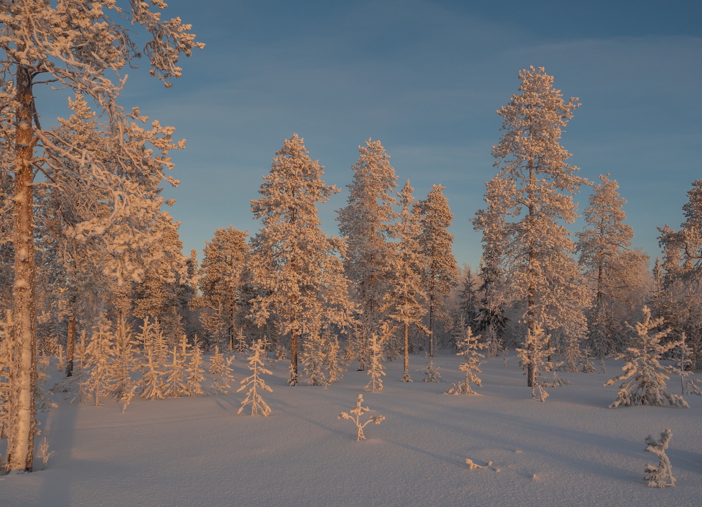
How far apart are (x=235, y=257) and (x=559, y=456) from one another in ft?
123

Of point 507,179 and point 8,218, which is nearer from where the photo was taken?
point 8,218

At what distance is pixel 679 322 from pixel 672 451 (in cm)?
2780

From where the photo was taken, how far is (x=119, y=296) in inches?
1219

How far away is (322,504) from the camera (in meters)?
6.11

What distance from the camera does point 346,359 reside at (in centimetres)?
2839

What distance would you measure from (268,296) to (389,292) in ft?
25.5

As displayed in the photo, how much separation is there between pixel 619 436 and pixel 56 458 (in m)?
11.2

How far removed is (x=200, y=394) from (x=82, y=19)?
13.5m

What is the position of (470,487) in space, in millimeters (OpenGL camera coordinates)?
(1818, -3550, -6523)

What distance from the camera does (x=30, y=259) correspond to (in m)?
7.42

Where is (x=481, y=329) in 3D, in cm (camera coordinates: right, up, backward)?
(1332, -776, -4378)

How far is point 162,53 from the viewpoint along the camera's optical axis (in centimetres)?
836

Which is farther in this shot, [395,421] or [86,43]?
[395,421]

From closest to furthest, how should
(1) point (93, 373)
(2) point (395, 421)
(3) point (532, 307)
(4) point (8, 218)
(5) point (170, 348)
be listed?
(4) point (8, 218) < (2) point (395, 421) < (1) point (93, 373) < (3) point (532, 307) < (5) point (170, 348)

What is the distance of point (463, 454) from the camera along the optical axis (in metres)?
8.11

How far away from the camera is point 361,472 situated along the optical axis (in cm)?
739

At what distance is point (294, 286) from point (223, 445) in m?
10.9

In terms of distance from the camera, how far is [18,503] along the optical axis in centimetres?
582

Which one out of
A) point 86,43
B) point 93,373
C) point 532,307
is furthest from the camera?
point 532,307

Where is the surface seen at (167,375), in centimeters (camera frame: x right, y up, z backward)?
(-890, -592, -2091)

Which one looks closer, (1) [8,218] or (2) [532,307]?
(1) [8,218]

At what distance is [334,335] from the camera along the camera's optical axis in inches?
1046
